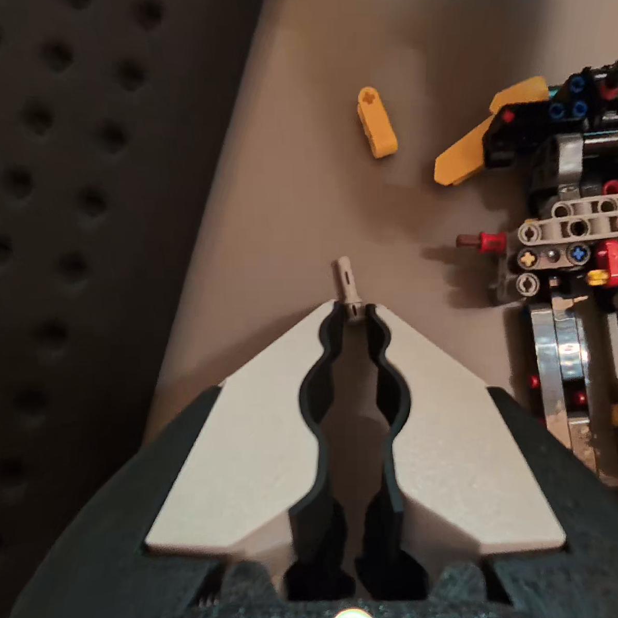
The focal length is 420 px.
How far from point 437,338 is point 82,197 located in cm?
12.7

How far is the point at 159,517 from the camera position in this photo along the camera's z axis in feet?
0.22

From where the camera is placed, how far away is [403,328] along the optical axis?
0.12m

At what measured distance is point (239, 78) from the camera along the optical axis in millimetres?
166

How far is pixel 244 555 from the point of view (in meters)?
0.06

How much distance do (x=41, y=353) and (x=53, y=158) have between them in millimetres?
61

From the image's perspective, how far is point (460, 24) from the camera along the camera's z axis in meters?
0.17

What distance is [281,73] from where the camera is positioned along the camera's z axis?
170mm

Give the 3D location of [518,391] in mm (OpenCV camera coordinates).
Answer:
(79, 31, 144)

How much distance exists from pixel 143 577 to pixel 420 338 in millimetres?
79

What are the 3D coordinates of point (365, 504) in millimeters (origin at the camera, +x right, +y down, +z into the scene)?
(21, 71, 143)

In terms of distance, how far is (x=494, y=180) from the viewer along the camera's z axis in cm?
15.7

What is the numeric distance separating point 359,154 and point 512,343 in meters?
0.09

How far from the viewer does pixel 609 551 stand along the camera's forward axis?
0.175ft

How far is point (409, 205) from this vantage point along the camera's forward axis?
158 mm

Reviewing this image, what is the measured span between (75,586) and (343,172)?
0.14 metres

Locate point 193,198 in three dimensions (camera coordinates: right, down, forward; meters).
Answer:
(-0.038, -0.037, 0.155)

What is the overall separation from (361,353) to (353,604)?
0.346 feet
